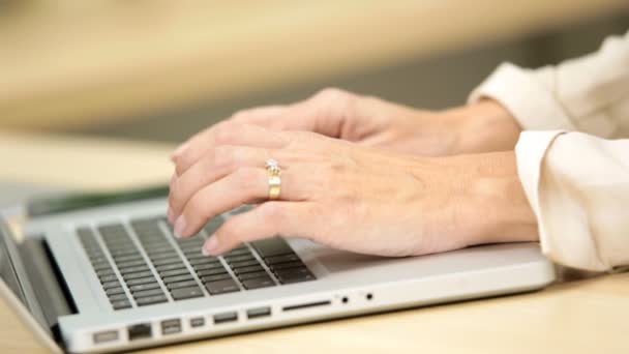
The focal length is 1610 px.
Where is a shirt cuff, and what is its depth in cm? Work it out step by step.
Location: (550, 205)
Opposite edges: (522, 133), (578, 268)
Apparent size = sqrt((578 - 522)^2 + (268 - 133)^2) = 146 px
Actual size ≈ 7.1 cm
Distance from the camera = focal length * actual size / apparent size = 1610 * 7.1 / 146 = 78.3 cm
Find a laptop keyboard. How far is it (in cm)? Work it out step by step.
Location: (180, 264)
Opposite edges: (87, 256), (312, 274)
Apparent size = sqrt((312 - 87)^2 + (274 - 256)^2) = 226 px
Actual size ≈ 11.5 cm
Distance from the camera = focal length * actual size / apparent size = 1610 * 11.5 / 226 = 81.9 cm
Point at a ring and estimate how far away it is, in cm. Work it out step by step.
Location: (273, 178)
Opposite edges: (272, 158), (275, 199)
Apparent size = sqrt((275 - 272)^2 + (199 - 158)^2) = 41 px
Actual size ≈ 2.0 cm
Distance from the camera = focal length * actual size / apparent size = 1610 * 2.0 / 41 = 78.5 cm
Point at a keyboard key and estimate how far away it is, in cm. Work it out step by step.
Location: (272, 247)
Opposite edges: (251, 244), (292, 249)
Apparent size = sqrt((292 - 251)^2 + (249 - 244)^2) = 41 px
Actual size ≈ 2.1 cm
Distance from the camera = focal length * actual size / apparent size = 1610 * 2.1 / 41 = 82.5 cm
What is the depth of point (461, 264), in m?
0.774
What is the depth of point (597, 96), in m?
1.013
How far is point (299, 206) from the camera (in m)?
0.793
